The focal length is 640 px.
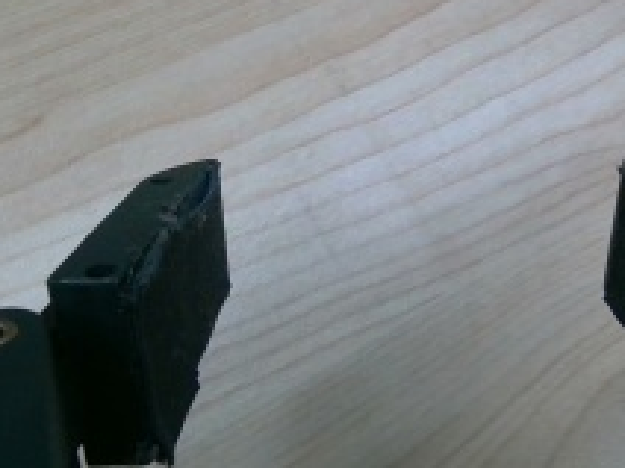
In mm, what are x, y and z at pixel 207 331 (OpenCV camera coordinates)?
(-16, 15, 99)

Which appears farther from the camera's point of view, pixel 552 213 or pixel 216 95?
pixel 216 95

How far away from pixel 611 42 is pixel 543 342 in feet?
0.275

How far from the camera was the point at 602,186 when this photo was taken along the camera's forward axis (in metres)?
0.141

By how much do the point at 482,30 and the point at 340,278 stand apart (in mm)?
77

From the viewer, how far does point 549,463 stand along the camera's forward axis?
118mm

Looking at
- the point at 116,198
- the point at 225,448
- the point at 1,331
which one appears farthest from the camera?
the point at 116,198

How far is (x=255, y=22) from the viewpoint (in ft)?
0.557

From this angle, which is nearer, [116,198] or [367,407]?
[367,407]

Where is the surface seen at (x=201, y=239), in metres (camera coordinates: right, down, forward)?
(-0.016, 0.001, 0.096)

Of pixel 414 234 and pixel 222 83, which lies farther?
pixel 222 83

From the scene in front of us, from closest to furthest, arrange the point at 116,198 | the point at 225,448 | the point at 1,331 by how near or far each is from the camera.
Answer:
the point at 1,331
the point at 225,448
the point at 116,198

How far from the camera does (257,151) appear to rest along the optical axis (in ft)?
0.501

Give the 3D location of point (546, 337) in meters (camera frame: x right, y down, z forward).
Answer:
(0.048, 0.021, 0.128)

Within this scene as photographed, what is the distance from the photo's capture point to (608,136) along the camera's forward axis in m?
0.146

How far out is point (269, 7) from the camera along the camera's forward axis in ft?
0.562

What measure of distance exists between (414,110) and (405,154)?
0.013 m

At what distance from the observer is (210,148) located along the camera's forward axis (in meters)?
0.154

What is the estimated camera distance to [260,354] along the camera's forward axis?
13.2 cm

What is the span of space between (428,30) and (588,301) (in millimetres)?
80

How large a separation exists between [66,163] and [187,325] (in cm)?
8.1

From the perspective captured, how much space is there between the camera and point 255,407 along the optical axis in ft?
0.419

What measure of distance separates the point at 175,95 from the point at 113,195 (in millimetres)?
30
